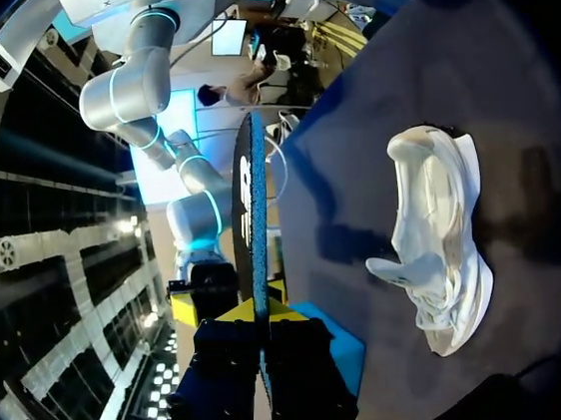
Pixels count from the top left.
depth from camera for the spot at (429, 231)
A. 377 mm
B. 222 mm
B. 222 mm
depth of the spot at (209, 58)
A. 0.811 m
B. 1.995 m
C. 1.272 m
B. 1.995 m
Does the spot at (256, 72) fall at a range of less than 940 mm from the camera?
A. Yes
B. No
B. No
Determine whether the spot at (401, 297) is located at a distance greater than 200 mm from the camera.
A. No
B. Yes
B. Yes
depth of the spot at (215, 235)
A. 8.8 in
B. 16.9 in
B. 16.9 in
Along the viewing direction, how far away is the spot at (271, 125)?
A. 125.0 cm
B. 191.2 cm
B. 191.2 cm
